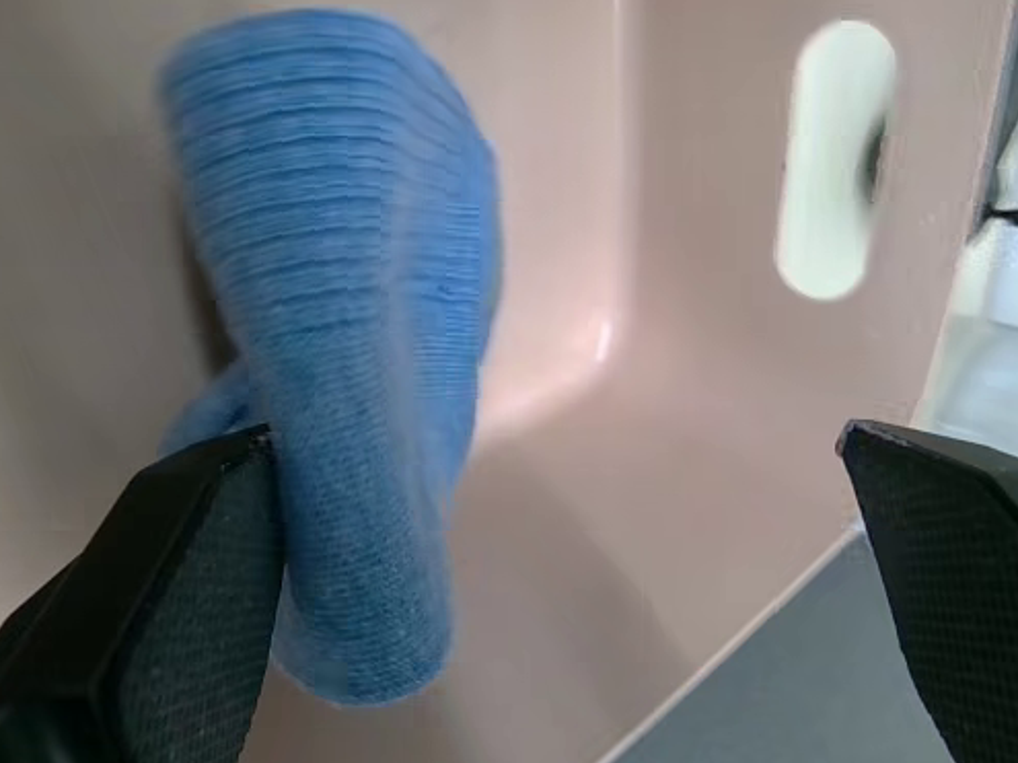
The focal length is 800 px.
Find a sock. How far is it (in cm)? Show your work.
Pixel: (362, 330)
Edge pixels: (330, 11), (334, 700)
Span in the image = sqrt((334 - 330)^2 + (700 - 11)^2) = 689 px
True span: about 8.1 cm
Distance = focal length * true span / span in the image = 800 * 8.1 / 689 = 9.4 cm
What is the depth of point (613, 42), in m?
0.211
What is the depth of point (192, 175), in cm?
9.0
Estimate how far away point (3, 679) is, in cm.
5.6
